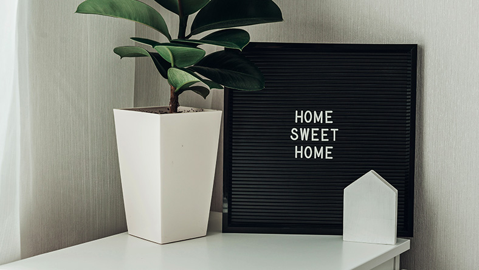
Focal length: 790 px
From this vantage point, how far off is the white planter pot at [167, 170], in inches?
Around 45.9 inches
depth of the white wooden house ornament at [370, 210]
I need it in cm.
Around 118.3 centimeters
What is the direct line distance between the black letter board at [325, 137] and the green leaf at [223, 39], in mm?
Around 234 millimeters
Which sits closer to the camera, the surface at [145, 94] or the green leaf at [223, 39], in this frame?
The green leaf at [223, 39]
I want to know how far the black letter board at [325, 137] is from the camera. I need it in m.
Around 1.248 meters
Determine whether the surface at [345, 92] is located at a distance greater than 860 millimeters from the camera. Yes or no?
Yes
